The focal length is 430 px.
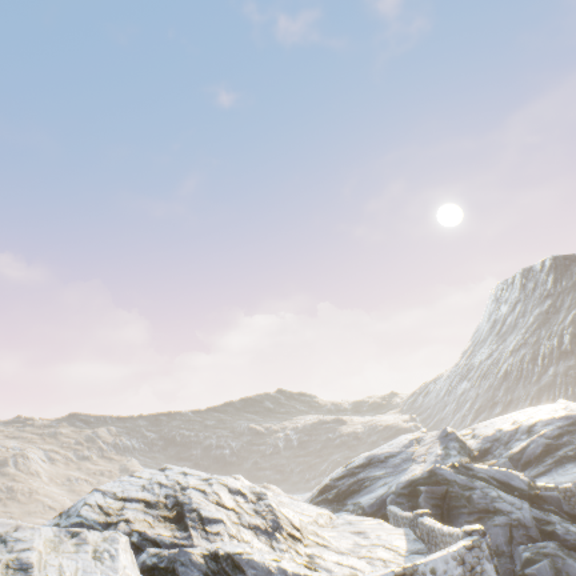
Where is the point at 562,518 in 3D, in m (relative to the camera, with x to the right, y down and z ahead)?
(13.11, 11.03, 24.30)

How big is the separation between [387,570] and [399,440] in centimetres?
2445

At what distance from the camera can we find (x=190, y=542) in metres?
16.5

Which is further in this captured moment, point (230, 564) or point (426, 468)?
point (426, 468)

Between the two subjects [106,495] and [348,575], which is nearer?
[348,575]

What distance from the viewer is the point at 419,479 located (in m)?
26.8

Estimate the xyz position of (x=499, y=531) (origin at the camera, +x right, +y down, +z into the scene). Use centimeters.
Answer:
(957, 1116, 2291)

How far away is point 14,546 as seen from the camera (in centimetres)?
1197

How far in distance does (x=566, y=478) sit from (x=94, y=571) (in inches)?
1080

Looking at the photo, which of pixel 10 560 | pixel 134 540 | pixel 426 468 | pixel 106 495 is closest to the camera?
pixel 10 560

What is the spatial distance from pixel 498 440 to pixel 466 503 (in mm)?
13381

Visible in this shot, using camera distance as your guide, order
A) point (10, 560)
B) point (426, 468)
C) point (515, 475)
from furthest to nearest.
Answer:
point (426, 468)
point (515, 475)
point (10, 560)

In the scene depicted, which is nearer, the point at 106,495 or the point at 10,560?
the point at 10,560

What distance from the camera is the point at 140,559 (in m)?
14.8

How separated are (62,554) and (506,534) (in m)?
19.7

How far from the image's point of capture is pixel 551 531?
22990mm

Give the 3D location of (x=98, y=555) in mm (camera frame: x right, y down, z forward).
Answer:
(-5483, 7448, 12544)

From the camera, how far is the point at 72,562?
38.7 ft

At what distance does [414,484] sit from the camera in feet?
88.3

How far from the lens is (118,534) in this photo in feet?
45.6

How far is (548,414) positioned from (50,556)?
36635 millimetres

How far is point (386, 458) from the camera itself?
33866 mm

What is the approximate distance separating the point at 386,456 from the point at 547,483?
31.8 ft
